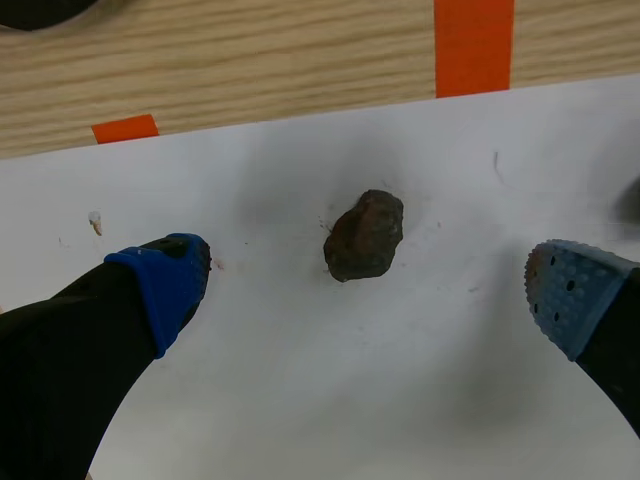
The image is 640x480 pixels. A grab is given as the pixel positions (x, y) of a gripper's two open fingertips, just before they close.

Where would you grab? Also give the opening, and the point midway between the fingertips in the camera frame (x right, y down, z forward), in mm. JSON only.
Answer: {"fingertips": [[316, 192], [409, 273]], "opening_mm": 40, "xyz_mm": [13, -4, 123]}

